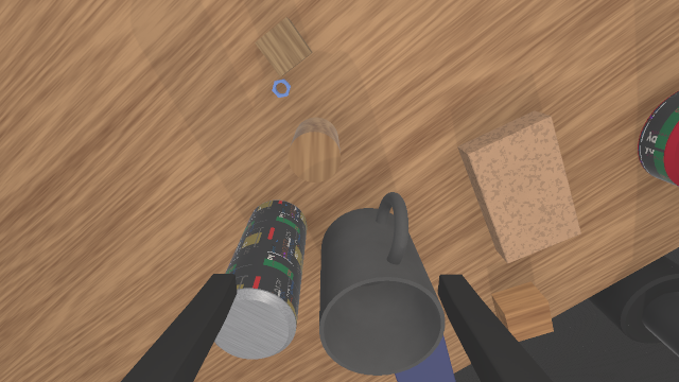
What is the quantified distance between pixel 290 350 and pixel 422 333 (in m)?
0.181

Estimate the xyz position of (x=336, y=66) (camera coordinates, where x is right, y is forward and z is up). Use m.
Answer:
(-0.002, 0.279, 0.099)

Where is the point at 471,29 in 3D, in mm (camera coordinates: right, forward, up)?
(102, 272, 125)

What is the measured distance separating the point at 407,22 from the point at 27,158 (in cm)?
33.4

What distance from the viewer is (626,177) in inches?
12.77

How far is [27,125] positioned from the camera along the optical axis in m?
0.288

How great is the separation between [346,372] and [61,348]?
31.0 centimetres

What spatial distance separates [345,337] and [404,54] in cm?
22.9

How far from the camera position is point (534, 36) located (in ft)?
0.905

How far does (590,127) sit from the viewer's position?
1.001 ft

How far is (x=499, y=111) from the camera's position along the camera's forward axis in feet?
0.975

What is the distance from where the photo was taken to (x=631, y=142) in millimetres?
312

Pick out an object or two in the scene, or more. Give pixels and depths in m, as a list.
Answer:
- mug (377, 310): 0.321 m
- can (265, 282): 0.208 m
- cylinder (315, 151): 0.248 m
- nut (276, 91): 0.278 m
- box (521, 186): 0.295 m
- block (283, 47): 0.247 m

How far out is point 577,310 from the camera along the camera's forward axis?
1.580 metres

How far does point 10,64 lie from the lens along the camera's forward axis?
0.270 meters

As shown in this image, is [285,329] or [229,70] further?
[229,70]

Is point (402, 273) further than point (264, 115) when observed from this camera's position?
No

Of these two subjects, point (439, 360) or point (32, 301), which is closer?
point (439, 360)
